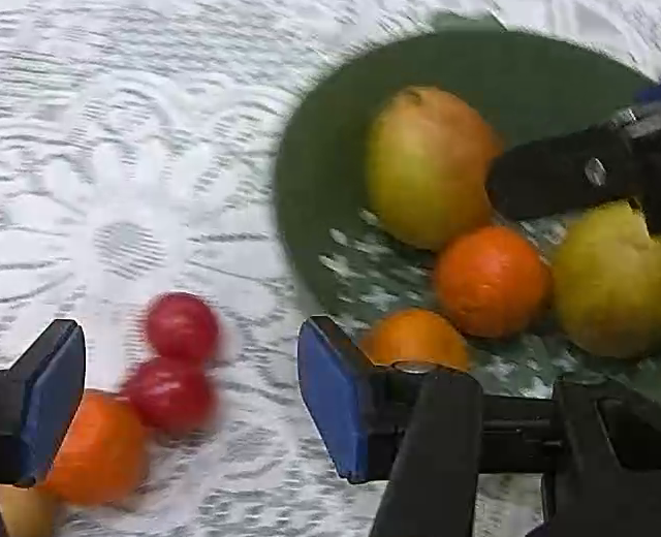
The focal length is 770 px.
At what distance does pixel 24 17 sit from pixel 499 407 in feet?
1.500

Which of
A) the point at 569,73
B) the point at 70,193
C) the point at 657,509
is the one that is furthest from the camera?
the point at 70,193

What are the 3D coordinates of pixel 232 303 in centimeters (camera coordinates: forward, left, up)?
(33.9, 4.3, -1.5)

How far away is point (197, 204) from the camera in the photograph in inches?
14.61

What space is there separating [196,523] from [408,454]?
8.39 inches

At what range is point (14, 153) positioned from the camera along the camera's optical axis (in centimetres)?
38.4

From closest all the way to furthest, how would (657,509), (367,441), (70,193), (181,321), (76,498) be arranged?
(657,509) < (367,441) < (76,498) < (181,321) < (70,193)

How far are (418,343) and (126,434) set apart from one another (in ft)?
0.361

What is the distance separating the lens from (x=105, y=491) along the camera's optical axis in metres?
0.264

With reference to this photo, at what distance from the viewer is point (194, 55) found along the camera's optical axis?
44.1 centimetres

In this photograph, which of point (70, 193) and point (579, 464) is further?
point (70, 193)

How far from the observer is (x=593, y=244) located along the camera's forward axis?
297 mm

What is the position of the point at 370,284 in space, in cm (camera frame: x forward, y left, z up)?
(34.9, -1.8, -0.7)

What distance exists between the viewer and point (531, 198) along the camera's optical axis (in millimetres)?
193

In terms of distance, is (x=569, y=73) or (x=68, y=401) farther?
(x=569, y=73)

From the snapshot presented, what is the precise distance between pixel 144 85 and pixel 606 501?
0.396 meters

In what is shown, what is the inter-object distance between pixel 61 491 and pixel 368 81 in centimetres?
20.7

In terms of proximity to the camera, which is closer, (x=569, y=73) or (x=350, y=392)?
(x=350, y=392)

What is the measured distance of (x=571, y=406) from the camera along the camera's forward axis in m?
0.098

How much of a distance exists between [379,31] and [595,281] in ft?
0.776

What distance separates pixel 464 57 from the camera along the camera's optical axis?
1.115ft

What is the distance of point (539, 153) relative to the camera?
188mm

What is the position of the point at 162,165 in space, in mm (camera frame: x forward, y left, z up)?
(385, 86, 52)
